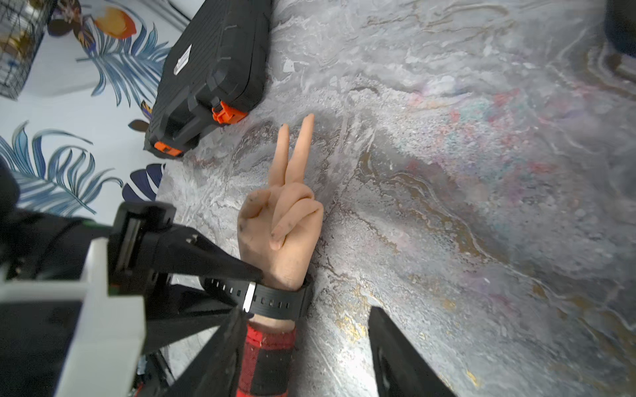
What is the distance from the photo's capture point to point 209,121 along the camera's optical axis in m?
0.402

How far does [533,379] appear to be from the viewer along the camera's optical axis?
121mm

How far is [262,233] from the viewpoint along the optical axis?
0.673 ft

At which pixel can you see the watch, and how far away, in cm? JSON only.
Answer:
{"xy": [275, 298], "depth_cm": 18.4}

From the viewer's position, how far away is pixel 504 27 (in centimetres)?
17.0

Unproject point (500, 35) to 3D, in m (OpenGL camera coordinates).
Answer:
(0.148, 0.115, -0.171)

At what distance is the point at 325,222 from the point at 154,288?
152 millimetres

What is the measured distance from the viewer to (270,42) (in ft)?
1.318

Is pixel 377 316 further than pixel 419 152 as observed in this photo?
No

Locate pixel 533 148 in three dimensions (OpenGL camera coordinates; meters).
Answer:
(0.146, 0.028, -0.144)

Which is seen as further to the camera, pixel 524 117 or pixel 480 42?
pixel 480 42

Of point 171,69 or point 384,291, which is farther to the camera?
point 171,69

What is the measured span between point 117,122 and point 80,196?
0.198 m

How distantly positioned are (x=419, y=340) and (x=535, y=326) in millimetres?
65

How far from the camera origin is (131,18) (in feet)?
1.983

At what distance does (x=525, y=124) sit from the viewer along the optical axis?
0.149m

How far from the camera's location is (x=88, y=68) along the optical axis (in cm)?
55.3

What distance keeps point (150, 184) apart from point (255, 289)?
0.641 m
